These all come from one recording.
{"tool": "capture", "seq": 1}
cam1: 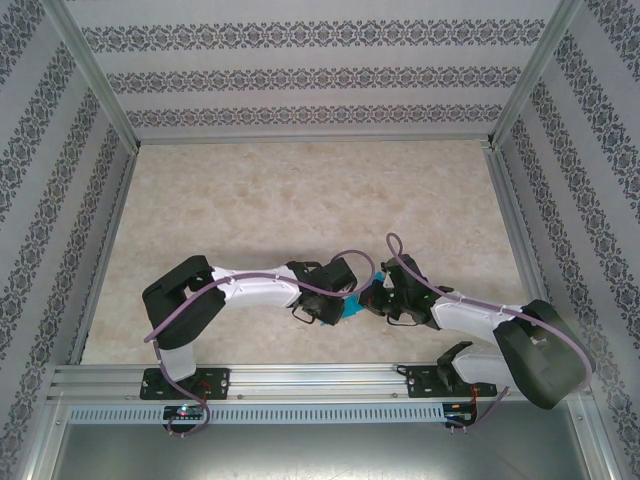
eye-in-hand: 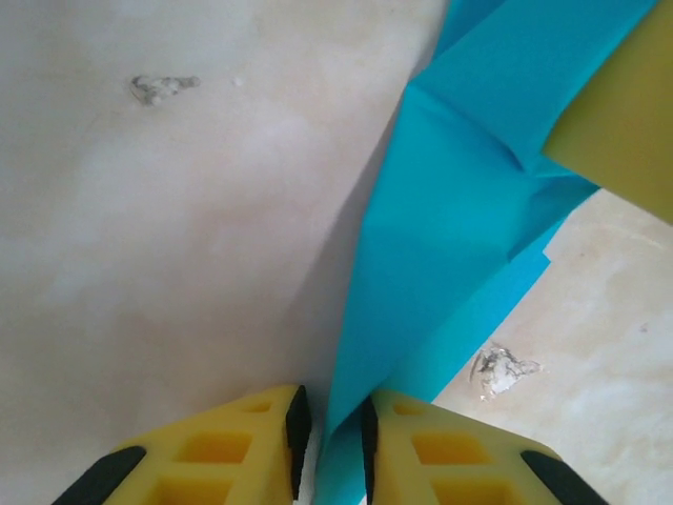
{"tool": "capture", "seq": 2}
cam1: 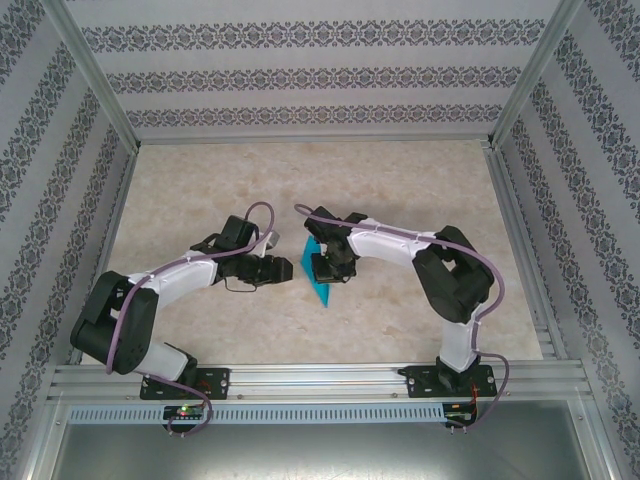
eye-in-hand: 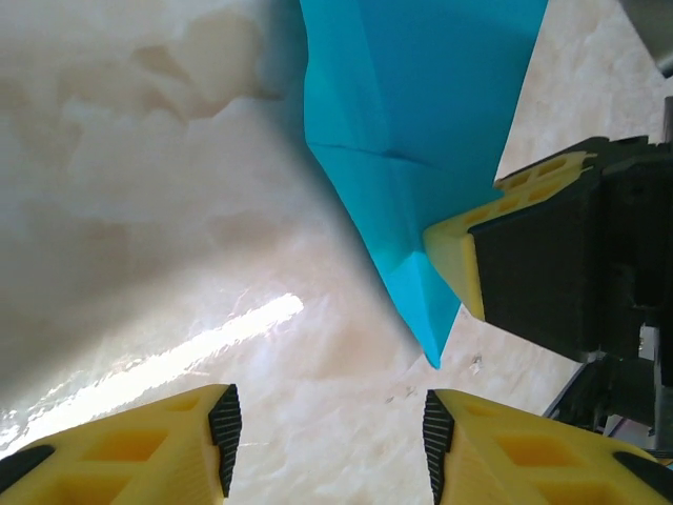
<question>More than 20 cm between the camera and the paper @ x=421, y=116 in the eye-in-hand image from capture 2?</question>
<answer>no</answer>
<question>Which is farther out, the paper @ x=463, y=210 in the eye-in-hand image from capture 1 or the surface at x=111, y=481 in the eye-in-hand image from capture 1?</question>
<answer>the paper @ x=463, y=210 in the eye-in-hand image from capture 1</answer>
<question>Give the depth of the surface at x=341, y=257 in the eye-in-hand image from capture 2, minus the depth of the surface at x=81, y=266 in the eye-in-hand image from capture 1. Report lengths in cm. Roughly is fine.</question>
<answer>8 cm</answer>
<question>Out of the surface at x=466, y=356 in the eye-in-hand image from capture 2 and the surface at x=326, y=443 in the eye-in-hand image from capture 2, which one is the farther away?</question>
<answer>the surface at x=466, y=356 in the eye-in-hand image from capture 2</answer>
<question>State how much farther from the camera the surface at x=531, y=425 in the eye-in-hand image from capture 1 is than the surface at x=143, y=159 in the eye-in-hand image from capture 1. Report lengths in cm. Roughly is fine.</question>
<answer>3 cm</answer>
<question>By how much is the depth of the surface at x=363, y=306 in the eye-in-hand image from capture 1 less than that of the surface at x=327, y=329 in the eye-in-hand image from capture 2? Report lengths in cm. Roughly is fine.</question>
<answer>8 cm</answer>
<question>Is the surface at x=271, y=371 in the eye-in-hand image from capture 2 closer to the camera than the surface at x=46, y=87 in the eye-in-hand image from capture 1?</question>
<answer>no</answer>
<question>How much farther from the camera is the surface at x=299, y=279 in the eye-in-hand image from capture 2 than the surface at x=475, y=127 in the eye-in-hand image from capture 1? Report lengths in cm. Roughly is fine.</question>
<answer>7 cm</answer>
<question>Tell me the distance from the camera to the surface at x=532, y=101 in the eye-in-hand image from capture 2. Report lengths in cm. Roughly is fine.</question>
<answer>25 cm</answer>
